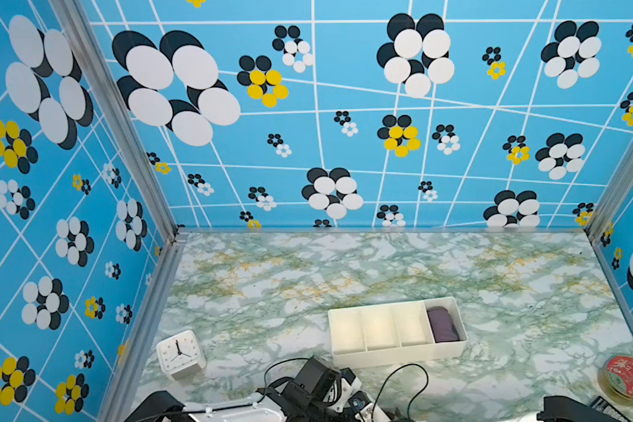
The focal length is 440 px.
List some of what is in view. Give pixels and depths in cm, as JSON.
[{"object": "round red lid tin", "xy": [624, 380], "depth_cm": 90.3}, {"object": "purple rolled sock", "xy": [442, 324], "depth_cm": 97.0}]
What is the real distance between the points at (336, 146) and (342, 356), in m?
0.500
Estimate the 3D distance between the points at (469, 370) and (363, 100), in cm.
63.3
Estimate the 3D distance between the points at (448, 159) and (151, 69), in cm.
69.2
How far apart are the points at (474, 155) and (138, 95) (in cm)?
78.2
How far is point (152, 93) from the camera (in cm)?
95.7
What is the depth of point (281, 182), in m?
1.154
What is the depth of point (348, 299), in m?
1.083
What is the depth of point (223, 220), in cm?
125.3
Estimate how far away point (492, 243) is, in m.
1.203
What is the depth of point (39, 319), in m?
0.769
